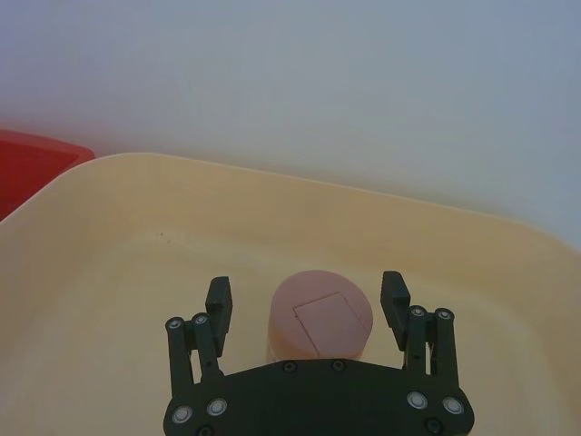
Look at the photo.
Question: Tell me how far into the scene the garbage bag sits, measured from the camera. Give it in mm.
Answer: not in this picture

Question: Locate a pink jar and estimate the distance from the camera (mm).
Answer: x=320, y=320, 159 mm

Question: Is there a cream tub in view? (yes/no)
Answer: yes

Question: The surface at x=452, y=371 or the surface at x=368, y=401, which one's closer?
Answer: the surface at x=368, y=401

